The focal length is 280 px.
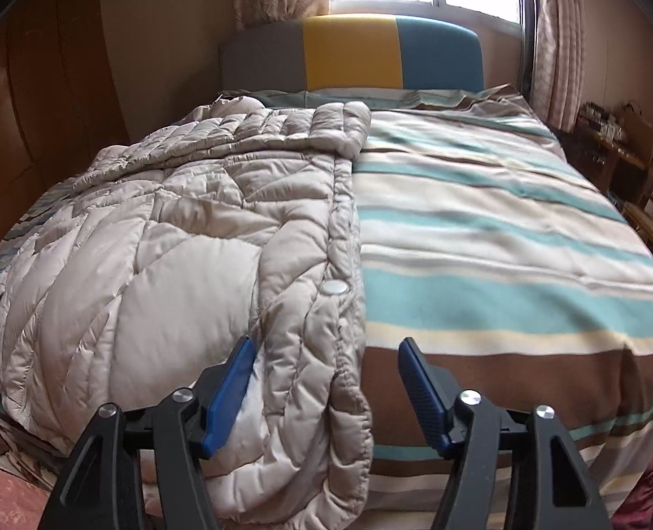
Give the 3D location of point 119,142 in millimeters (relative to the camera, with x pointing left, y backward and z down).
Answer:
(1367, -1311, -832)

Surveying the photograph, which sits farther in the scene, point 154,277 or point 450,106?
point 450,106

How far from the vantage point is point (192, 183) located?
21.4 cm

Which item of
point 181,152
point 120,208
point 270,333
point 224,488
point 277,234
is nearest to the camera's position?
point 224,488

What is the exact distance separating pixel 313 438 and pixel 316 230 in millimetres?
115

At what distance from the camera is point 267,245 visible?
0.150 m

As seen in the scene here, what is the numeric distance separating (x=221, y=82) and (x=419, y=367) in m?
1.264

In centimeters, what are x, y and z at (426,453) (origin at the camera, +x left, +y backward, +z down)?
(-4.4, -9.4, 8.2)

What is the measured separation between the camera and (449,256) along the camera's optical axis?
0.187 m

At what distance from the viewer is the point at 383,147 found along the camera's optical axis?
0.362m

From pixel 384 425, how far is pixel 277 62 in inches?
46.97

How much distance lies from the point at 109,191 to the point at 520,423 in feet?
1.465

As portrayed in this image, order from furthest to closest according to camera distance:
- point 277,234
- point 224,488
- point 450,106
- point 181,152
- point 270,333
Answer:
point 450,106 > point 181,152 > point 277,234 > point 270,333 > point 224,488

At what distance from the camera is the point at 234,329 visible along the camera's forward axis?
4.42 inches

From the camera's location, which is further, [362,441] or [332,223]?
[332,223]

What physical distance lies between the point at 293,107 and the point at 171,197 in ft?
2.837

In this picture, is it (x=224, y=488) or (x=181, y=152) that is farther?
(x=181, y=152)

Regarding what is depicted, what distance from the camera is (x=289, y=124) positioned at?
358mm

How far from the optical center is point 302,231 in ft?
0.526

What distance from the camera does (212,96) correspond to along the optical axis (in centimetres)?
123.8

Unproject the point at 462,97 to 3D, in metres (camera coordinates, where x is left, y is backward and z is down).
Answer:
(-0.509, -0.805, -0.634)

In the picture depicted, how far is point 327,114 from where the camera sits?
35.7cm

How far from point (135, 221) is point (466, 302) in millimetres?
244
